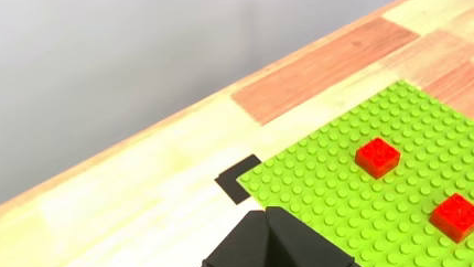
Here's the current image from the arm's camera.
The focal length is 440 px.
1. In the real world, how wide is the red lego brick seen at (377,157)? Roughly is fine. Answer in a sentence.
From the image, the width of the red lego brick seen at (377,157) is estimated at 37 mm.
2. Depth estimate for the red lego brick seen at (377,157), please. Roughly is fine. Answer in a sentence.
The red lego brick seen at (377,157) appears at a camera distance of 446 mm.
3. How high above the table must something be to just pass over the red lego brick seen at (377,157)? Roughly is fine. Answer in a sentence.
Measured up from the table, the highest point of the red lego brick seen at (377,157) is at 23 mm.
